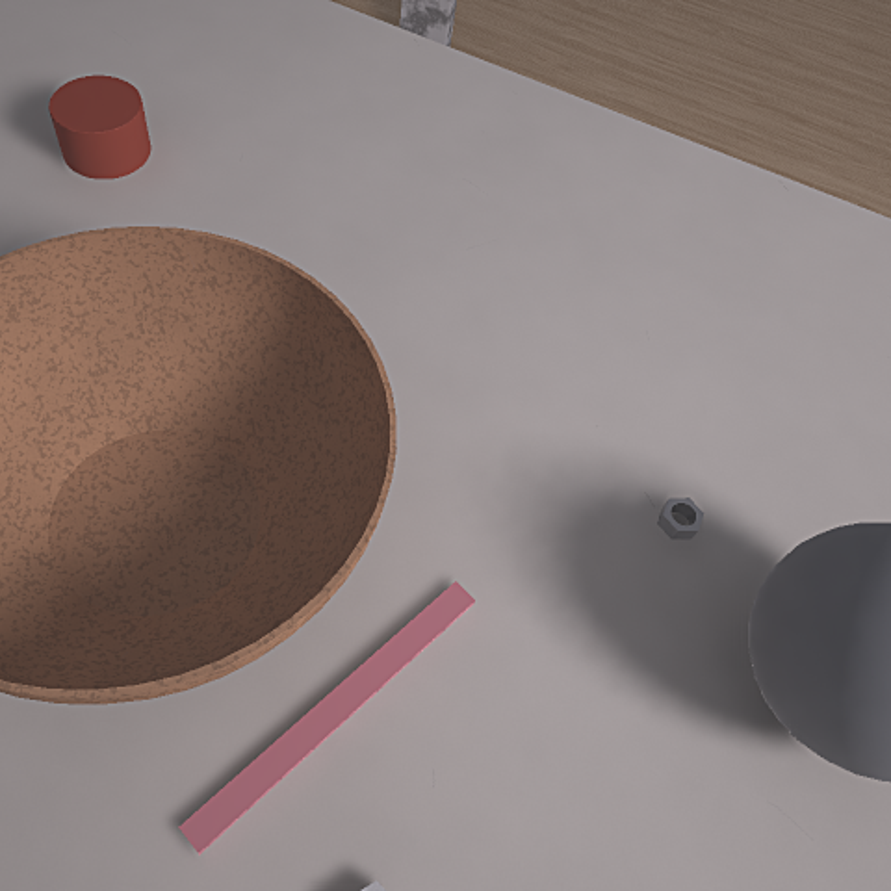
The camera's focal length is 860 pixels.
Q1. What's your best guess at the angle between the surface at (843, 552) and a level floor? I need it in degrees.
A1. 50 deg.

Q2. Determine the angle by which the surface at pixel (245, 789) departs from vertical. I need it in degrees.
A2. 90 deg.

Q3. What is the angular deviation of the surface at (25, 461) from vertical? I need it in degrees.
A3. 49 deg.

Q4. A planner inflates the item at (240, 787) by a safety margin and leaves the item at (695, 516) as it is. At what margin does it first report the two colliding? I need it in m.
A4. 0.074 metres.

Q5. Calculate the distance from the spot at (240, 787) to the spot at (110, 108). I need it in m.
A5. 0.277 metres.

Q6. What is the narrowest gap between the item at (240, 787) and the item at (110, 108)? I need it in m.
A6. 0.232 metres.

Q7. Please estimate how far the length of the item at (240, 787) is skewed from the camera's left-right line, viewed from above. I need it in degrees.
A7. 45 deg.

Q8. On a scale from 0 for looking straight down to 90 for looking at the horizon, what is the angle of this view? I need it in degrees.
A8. 33 deg.

